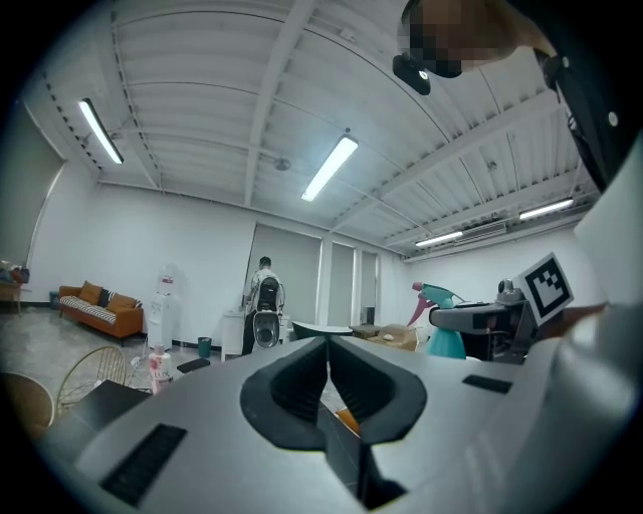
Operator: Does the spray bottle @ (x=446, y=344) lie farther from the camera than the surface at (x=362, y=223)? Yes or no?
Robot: no
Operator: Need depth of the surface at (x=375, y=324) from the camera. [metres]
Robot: roughly 3.992 metres
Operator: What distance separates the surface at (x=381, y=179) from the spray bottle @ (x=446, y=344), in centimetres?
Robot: roughly 238.7 centimetres
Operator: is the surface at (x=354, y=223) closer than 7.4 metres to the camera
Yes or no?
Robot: yes
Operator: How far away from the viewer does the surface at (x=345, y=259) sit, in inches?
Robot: roughly 150.4 inches
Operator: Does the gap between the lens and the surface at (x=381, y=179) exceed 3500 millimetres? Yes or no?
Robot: no
